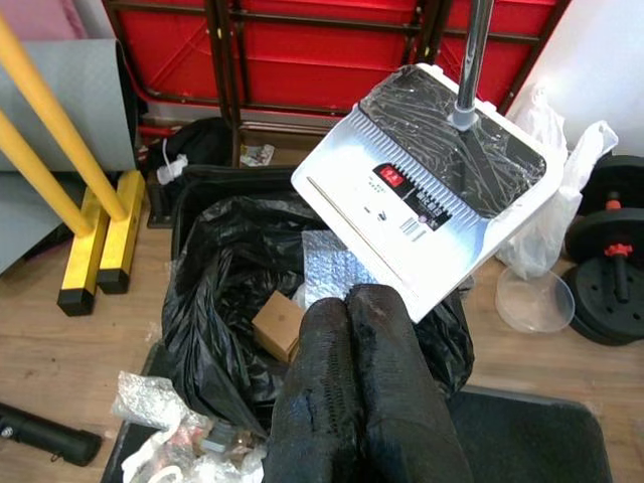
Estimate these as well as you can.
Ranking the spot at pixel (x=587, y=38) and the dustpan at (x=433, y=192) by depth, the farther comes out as the spot at pixel (x=587, y=38).
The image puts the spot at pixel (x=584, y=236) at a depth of 37.8 inches.
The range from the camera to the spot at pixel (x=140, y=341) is 35.1 inches.
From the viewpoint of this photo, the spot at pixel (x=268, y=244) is 31.3 inches away.
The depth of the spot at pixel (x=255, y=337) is 31.7 inches.
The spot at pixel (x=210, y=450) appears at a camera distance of 27.8 inches.
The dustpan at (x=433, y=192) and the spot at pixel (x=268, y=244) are 14.7 inches apart.
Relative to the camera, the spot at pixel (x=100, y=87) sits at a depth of 30.8 inches.
